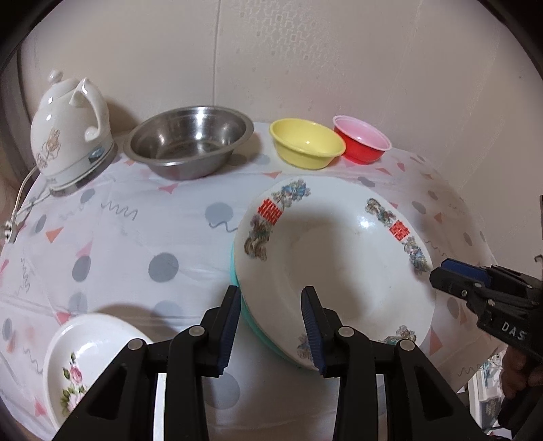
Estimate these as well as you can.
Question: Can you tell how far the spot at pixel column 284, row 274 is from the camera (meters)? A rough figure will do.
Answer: ~0.17 m.

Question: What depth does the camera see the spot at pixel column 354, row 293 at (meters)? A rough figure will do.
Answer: ~0.18 m.

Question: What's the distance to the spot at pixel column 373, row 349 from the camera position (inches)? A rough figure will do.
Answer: ~3 in.

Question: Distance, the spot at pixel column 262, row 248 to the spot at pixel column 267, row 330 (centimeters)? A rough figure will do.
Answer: ~7 cm.

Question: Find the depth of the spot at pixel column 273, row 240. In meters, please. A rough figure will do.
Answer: ~0.18 m.

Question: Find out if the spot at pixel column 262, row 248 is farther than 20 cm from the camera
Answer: No.

